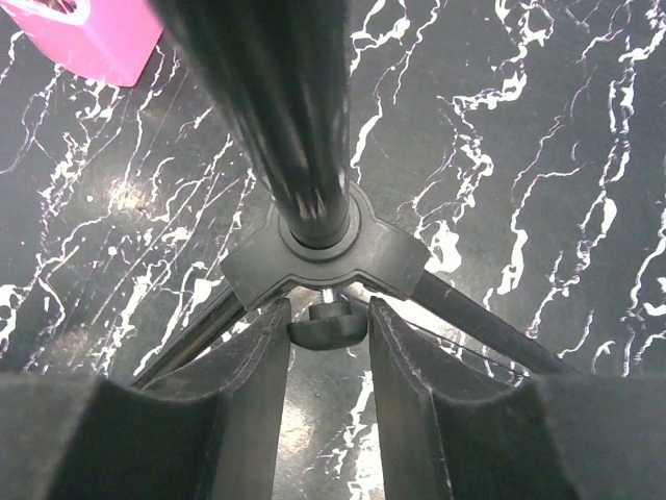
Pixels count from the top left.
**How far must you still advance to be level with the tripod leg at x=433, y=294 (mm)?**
16 millimeters

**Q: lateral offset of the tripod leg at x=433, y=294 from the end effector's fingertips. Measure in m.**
0.043 meters right

